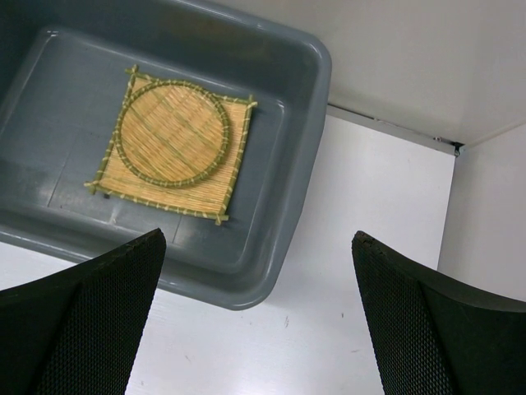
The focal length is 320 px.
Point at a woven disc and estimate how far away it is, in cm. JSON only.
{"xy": [173, 127], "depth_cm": 51.5}
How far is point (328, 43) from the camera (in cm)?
44.8
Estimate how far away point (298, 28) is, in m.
0.438
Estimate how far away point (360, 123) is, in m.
0.591
